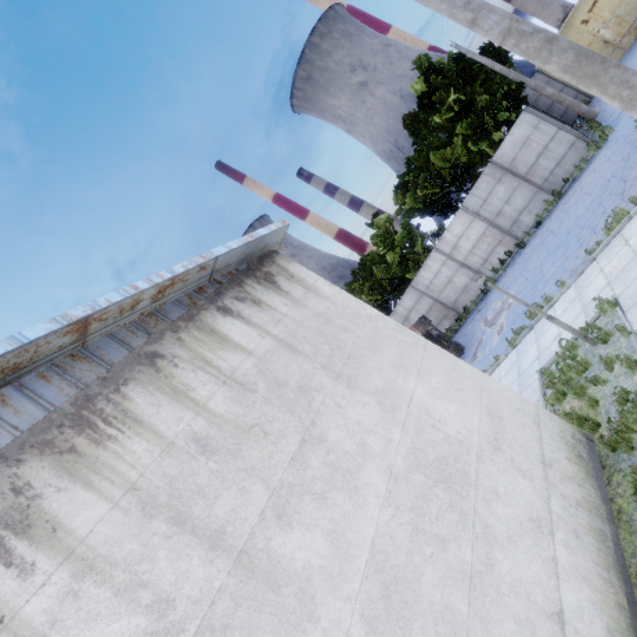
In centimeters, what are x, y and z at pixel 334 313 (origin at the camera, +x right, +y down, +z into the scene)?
(32, -12, 911)

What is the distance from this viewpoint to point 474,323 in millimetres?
23894

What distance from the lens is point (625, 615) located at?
639 centimetres

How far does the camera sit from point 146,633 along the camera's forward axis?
4050 millimetres

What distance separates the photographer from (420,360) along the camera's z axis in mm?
9083

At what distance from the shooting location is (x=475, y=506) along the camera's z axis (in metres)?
6.77

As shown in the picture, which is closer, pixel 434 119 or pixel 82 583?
pixel 82 583

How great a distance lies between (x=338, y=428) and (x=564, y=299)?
37.1 ft

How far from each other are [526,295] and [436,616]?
15607mm

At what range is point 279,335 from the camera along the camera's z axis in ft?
25.8

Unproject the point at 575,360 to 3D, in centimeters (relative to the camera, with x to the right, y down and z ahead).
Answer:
(630, 101, 1105)

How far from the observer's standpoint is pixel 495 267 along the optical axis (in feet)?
81.2

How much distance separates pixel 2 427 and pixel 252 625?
3.35 metres

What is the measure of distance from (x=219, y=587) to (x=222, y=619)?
27 cm

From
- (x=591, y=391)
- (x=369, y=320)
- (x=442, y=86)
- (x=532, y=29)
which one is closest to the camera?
(x=532, y=29)

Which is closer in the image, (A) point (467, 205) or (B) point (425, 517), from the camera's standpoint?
(B) point (425, 517)

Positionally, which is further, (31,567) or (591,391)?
(591,391)

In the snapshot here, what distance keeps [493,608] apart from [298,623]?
261cm

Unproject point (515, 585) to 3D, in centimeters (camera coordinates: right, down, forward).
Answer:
(258, 348, 603)

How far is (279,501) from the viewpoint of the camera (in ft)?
18.1

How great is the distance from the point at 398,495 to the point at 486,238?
830 inches

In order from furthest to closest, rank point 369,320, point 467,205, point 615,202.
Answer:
point 467,205 > point 615,202 > point 369,320

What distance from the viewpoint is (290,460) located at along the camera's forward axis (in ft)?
19.8
